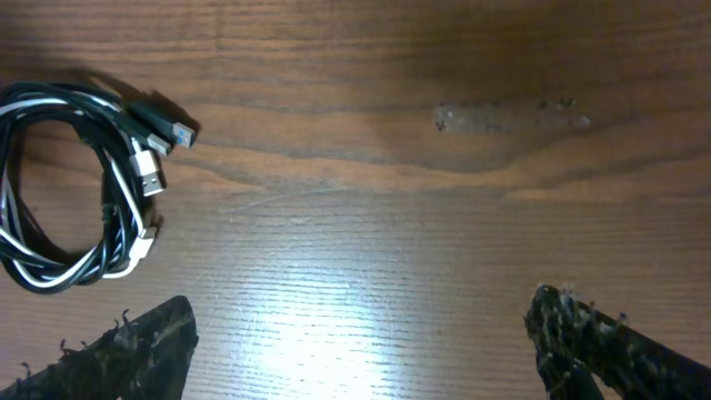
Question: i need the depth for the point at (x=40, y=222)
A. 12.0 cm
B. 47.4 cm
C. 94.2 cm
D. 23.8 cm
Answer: D

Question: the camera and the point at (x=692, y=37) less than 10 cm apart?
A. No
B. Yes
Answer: A

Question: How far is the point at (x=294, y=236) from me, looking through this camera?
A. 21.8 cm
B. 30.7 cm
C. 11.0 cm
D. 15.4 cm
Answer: A

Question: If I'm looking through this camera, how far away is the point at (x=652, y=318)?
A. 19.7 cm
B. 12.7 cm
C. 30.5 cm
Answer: A

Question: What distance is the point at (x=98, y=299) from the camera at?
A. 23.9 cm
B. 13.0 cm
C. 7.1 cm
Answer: A

